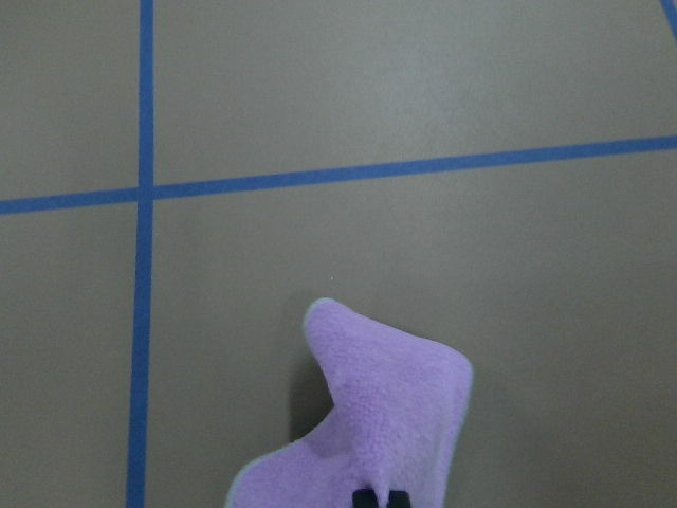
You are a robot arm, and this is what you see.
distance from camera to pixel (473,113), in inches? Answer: 13.8 in or so.
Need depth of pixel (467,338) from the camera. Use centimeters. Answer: Looks like 30.1 cm.
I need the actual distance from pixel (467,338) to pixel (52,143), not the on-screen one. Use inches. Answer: Somewhere around 12.2 in.
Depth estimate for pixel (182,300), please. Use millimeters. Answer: It's 307 mm away.
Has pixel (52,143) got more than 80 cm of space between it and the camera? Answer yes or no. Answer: No
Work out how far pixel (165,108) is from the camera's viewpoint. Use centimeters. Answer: Around 35.0 cm.
